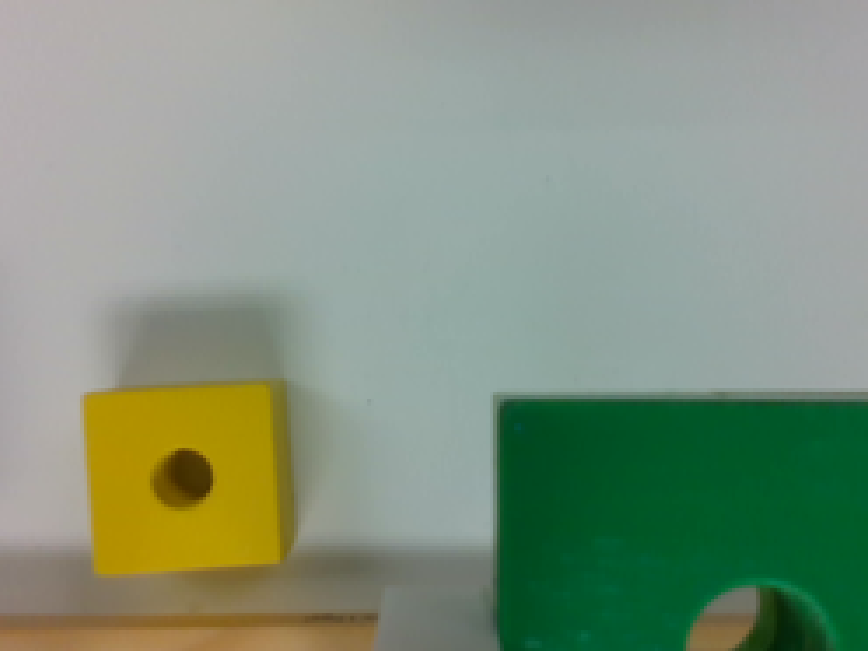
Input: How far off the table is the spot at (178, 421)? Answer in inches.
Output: 1.1 inches
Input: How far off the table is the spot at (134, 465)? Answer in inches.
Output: 1.1 inches
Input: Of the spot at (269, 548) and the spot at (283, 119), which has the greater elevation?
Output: the spot at (269, 548)
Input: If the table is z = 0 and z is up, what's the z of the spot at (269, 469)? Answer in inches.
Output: 1.1 inches
